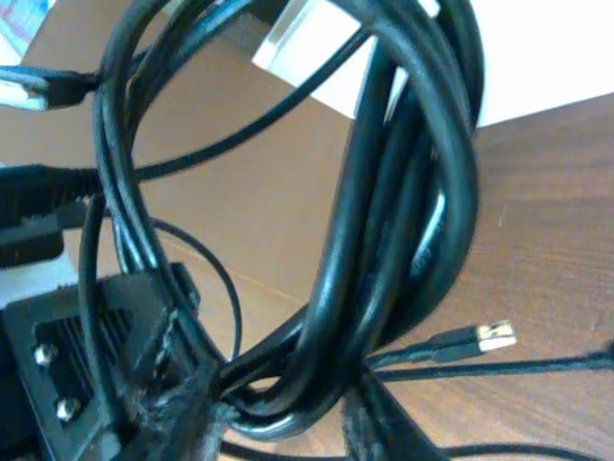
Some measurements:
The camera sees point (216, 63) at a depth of 0.926 meters.
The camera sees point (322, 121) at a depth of 0.999 meters.
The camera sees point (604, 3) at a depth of 0.466 meters.
